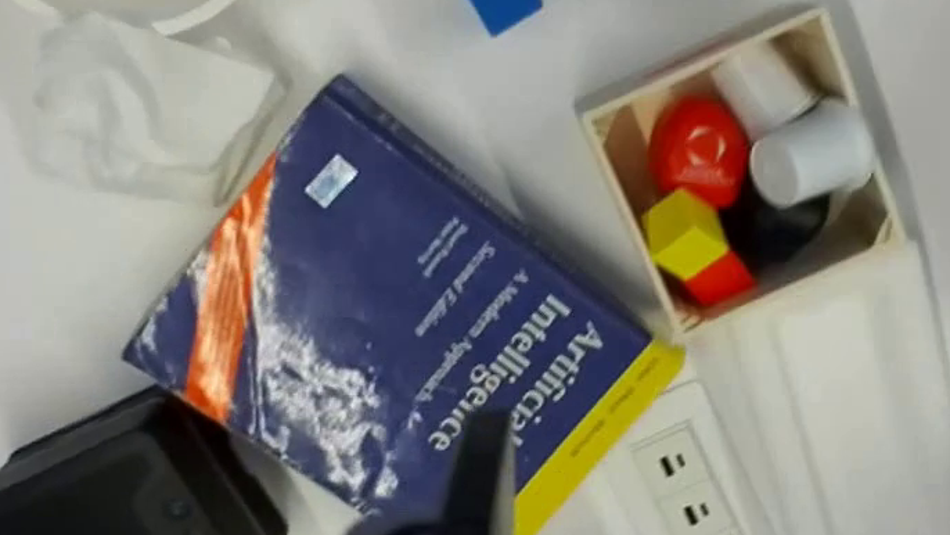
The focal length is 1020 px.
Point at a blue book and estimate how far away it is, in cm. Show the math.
Location: (373, 309)
Edges: (228, 212), (569, 491)
Apparent size = √((569 − 228)² + (491 − 212)²) = 441 px
Actual size ≈ 24.3 cm
Depth = focal length × actual size ÷ apparent size = 1020 × 24.3 ÷ 441 = 56.2 cm
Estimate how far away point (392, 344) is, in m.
0.556
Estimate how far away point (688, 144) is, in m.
0.537
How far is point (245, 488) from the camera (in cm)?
61.0
